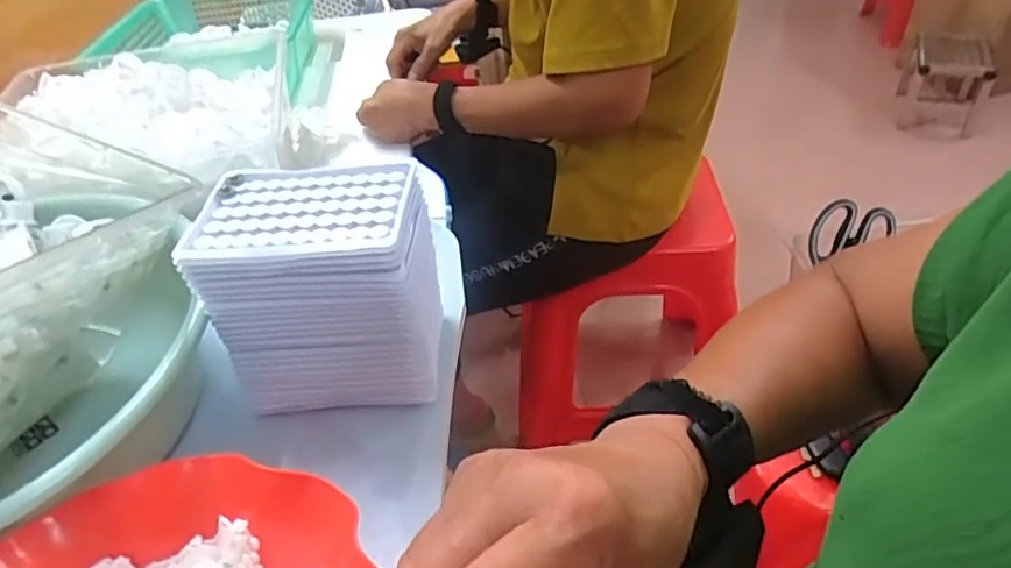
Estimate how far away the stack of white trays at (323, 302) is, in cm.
43.9
